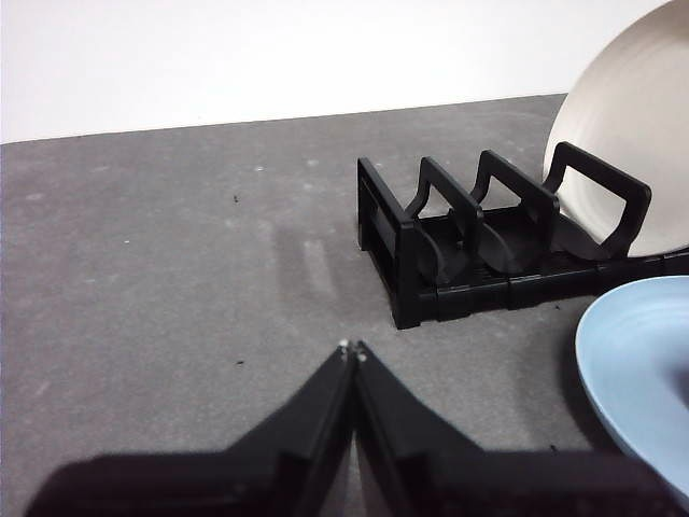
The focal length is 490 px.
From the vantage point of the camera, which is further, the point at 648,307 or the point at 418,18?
the point at 418,18

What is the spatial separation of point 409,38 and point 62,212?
1.720 feet

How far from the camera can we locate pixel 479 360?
0.980 ft

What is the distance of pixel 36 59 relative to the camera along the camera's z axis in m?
0.636

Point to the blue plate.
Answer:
[641,357]

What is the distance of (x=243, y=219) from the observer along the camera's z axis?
1.521 ft

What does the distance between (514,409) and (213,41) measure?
0.620 metres

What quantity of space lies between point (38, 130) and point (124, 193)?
272 millimetres

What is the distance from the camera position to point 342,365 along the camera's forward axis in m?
0.113

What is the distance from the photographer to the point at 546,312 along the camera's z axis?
1.105 feet

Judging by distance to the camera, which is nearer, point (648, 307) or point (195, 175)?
point (648, 307)

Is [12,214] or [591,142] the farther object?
[12,214]

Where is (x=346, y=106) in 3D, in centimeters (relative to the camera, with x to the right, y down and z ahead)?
(-1.0, -23.7, 75.8)

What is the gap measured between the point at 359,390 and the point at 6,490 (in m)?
0.221

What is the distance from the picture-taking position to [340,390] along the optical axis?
0.103m

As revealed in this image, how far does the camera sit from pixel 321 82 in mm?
732

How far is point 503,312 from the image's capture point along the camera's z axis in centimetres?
33.7

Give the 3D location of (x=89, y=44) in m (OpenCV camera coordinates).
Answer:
(-0.343, -0.280, 0.641)
